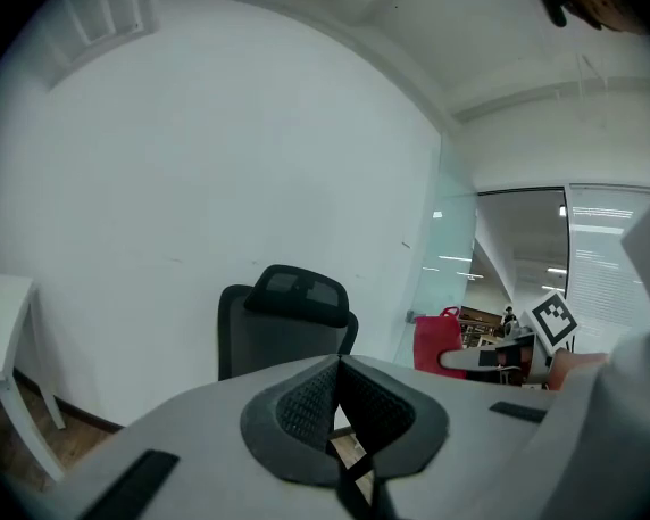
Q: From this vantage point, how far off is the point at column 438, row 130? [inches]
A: 45.6 in
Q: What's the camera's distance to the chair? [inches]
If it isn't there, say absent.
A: 22.5 in
